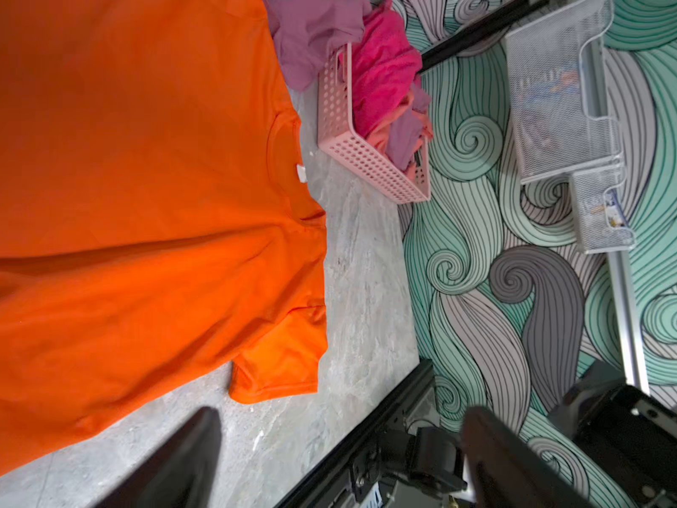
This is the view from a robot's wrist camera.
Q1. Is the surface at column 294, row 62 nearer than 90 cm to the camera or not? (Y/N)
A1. Y

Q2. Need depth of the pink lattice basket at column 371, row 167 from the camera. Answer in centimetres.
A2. 56.7 cm

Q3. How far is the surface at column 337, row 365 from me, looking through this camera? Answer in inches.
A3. 18.6 in

